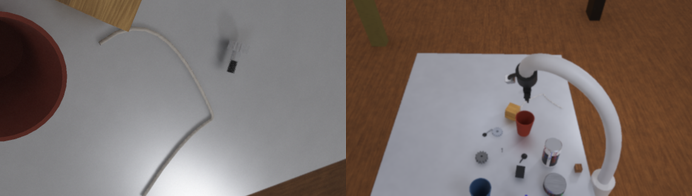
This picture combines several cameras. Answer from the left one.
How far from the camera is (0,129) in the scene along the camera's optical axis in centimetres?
22.2

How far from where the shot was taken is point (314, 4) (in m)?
0.453

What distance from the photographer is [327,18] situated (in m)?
0.475

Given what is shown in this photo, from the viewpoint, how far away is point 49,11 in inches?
11.70

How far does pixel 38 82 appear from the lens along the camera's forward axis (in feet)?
0.837

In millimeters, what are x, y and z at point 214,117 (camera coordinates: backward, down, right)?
(-431, 25, 50)

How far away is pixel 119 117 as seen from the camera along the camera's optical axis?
36.4 centimetres

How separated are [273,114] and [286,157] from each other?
85 millimetres

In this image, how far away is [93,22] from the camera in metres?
0.319

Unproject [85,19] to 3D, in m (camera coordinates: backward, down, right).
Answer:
(-0.315, -0.071, -0.080)

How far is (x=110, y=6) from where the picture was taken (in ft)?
0.883

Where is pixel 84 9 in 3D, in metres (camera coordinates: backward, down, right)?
(-0.260, -0.066, -0.066)

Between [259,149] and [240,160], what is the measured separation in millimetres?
32

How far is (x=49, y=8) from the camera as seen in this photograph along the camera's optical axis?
0.296 m
